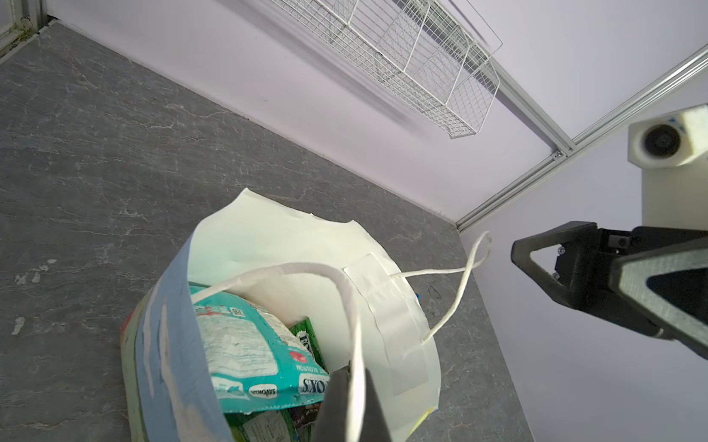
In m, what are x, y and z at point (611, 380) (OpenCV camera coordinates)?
(0.567, 0.331, 0.652)

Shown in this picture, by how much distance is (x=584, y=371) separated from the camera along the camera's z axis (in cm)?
69.0

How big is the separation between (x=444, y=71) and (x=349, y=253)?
55.0cm

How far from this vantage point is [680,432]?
56.3cm

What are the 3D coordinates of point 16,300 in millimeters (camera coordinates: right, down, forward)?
(-346, 76, 278)

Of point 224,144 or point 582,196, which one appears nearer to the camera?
point 224,144

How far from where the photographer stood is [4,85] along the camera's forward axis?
1.227 feet

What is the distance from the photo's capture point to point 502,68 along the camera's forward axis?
2.125ft

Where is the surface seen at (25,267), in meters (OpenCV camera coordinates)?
(-0.356, 0.048, 0.294)

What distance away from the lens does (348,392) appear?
0.264 feet

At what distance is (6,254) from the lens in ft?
0.954

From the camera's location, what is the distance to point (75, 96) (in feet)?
1.400

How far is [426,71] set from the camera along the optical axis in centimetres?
64.9

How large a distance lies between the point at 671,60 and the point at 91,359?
1.193 meters

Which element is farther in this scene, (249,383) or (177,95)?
(177,95)

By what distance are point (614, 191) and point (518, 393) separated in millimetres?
548

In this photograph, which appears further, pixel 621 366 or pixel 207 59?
pixel 621 366

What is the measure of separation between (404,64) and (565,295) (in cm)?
55.4

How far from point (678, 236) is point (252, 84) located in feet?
2.249

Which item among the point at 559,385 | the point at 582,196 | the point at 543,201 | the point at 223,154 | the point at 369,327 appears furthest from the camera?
the point at 543,201

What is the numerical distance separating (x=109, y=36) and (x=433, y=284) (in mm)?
861

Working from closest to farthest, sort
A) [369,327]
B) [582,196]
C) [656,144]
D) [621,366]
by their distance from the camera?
[656,144] → [369,327] → [621,366] → [582,196]

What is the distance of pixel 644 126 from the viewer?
19.4 centimetres
